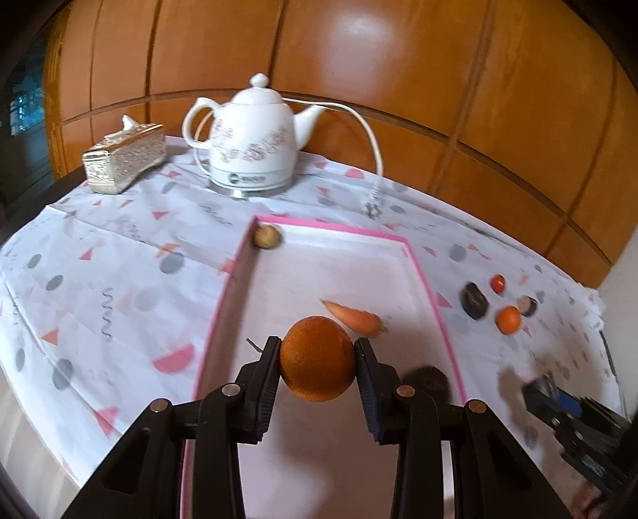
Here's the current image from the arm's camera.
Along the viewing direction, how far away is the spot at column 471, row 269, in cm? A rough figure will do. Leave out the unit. 34
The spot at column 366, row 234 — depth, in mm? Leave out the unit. 288
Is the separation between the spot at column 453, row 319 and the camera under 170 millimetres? no
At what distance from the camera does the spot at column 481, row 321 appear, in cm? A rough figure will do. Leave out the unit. 26
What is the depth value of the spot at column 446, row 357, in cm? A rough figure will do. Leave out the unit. 18
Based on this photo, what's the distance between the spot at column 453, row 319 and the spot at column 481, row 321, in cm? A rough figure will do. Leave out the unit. 5
